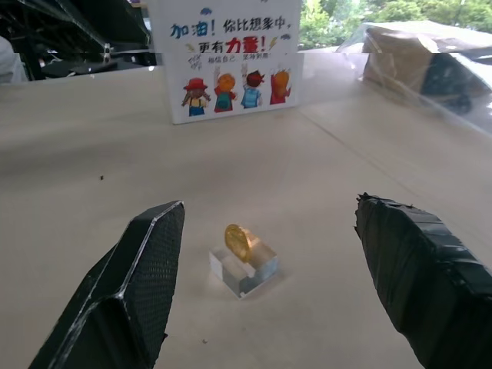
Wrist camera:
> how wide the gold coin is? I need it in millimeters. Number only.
14
